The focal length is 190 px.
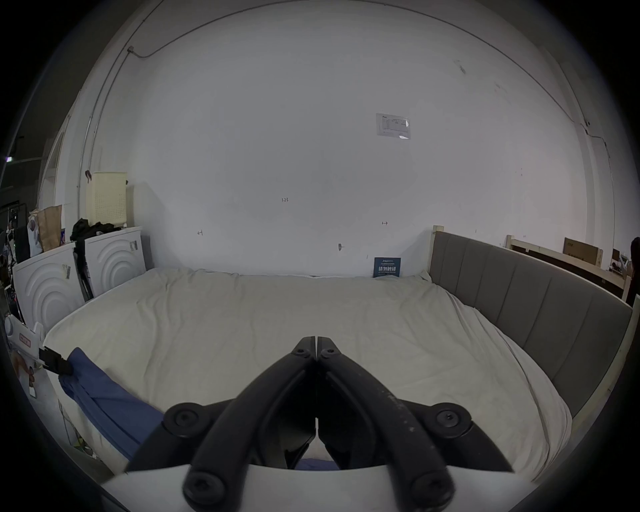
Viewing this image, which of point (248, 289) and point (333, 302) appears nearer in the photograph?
point (333, 302)

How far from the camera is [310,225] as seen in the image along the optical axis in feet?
3.70

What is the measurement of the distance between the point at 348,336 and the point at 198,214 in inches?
48.98

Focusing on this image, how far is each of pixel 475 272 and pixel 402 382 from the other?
56.5 cm

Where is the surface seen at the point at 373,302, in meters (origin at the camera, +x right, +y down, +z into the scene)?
(0.230, 0.197, 0.786)

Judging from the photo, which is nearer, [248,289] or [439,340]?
[439,340]

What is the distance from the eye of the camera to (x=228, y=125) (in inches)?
38.90

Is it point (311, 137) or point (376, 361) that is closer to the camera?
point (376, 361)

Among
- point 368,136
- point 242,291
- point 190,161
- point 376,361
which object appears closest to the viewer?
point 376,361

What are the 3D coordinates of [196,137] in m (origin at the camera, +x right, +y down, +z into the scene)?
(-0.906, -0.873, 1.008)

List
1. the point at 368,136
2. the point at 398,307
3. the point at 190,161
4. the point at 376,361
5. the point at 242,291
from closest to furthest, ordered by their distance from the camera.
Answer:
1. the point at 376,361
2. the point at 398,307
3. the point at 242,291
4. the point at 368,136
5. the point at 190,161

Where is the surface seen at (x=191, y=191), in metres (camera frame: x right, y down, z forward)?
(-0.921, -0.470, 1.108)

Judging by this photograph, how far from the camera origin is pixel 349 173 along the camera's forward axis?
1.05m

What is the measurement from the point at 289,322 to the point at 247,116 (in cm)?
127.0

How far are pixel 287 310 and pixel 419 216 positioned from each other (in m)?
0.96

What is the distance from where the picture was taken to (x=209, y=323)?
0.59 metres

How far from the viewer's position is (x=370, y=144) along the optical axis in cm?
99.3

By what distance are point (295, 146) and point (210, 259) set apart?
96.3 centimetres

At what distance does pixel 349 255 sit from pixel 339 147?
2.177ft

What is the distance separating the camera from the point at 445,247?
886mm

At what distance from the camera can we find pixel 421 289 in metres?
0.88

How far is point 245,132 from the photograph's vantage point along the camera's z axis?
1004 millimetres

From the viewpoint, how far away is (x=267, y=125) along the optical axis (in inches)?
38.93
